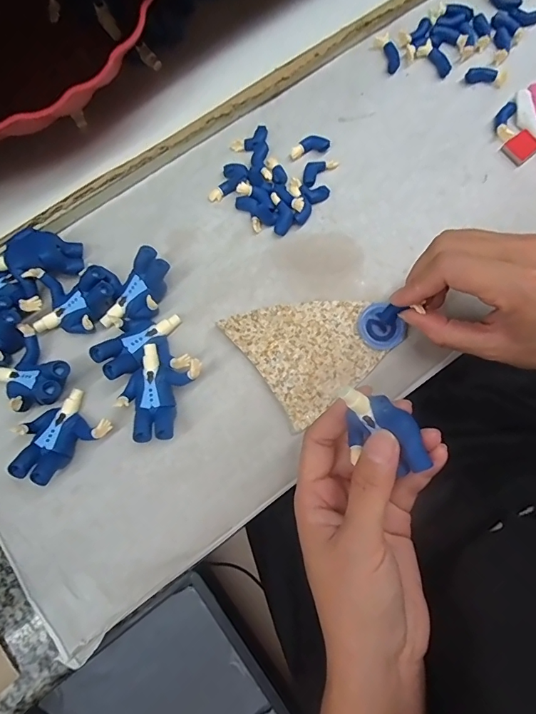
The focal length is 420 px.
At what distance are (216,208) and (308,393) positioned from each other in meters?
0.145

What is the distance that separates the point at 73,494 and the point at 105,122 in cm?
25.2

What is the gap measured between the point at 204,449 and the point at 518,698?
184 mm

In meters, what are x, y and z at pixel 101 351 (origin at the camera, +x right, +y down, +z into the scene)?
(-0.099, -0.003, 0.252)

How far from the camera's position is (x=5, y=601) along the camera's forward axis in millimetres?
241

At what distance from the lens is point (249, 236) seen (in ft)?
0.958

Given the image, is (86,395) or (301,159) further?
(301,159)

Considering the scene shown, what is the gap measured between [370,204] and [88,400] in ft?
0.761

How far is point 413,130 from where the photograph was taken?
310 mm

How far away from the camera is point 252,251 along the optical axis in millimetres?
289

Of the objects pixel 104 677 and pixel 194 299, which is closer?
pixel 194 299

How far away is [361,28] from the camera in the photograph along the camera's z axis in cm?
31.7

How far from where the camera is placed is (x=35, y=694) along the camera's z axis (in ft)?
0.756

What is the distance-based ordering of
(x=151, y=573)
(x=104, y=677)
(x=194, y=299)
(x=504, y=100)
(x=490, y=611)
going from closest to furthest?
(x=490, y=611) < (x=151, y=573) < (x=194, y=299) < (x=504, y=100) < (x=104, y=677)

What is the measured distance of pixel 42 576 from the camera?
0.795ft

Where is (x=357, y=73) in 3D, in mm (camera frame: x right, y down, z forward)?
(68, -216, 323)

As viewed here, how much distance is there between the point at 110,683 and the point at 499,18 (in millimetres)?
1167

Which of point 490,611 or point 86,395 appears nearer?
point 490,611

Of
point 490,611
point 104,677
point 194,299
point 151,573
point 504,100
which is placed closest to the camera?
point 490,611

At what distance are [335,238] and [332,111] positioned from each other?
0.103 m

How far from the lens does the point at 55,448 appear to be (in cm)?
24.5

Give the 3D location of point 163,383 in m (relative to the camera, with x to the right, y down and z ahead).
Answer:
(-0.063, 0.016, 0.256)

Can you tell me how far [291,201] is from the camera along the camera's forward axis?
0.951ft
